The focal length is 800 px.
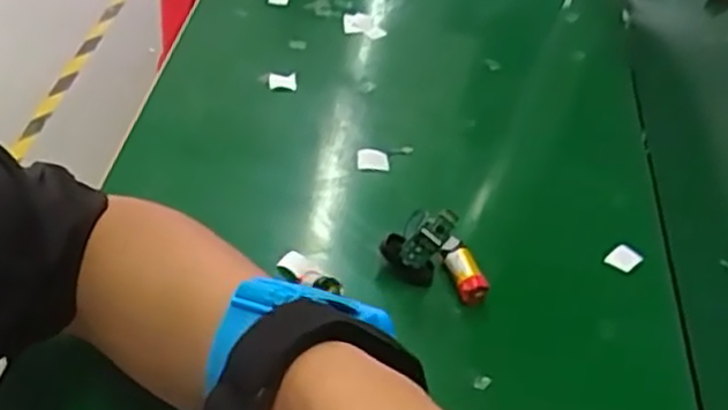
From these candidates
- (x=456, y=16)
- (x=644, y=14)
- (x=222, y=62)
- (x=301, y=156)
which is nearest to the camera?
(x=301, y=156)

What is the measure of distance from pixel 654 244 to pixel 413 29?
253mm

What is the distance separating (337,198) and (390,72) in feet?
0.45

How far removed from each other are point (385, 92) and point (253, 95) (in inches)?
3.68

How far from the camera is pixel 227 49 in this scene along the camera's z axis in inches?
23.39

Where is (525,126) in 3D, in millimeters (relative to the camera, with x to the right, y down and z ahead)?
(114, -56, 577)

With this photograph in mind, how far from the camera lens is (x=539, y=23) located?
666 mm

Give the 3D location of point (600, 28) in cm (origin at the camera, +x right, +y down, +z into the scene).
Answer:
(19.0, -14.3, 66.5)

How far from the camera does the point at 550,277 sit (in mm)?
480

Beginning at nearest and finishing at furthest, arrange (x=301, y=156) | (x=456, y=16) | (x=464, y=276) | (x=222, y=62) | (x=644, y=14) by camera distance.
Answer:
(x=464, y=276)
(x=301, y=156)
(x=222, y=62)
(x=456, y=16)
(x=644, y=14)

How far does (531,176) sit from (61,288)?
0.33m

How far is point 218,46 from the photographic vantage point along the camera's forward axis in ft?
1.96

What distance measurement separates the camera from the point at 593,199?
520 millimetres

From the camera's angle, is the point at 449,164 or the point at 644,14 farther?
the point at 644,14

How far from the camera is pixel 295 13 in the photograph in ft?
2.09

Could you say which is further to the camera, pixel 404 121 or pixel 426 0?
pixel 426 0

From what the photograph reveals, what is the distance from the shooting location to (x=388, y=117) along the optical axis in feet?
1.80

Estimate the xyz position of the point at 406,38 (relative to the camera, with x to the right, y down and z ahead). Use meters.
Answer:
(0.032, -0.128, 0.624)

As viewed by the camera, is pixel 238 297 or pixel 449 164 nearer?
pixel 238 297

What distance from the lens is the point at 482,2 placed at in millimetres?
668

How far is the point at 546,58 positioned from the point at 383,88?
5.66 inches

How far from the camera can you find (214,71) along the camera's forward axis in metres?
0.57

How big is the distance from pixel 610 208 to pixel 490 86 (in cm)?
13.9
